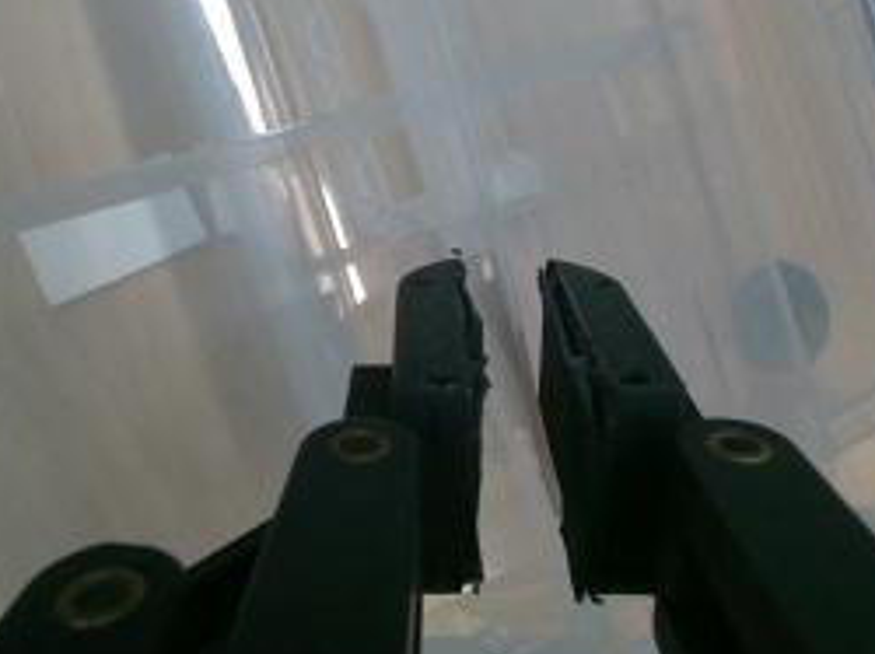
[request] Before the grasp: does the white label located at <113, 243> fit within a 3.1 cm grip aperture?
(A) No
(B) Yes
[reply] B
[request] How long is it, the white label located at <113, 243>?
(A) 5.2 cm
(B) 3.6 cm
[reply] A
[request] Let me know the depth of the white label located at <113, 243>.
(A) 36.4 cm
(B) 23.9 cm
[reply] B
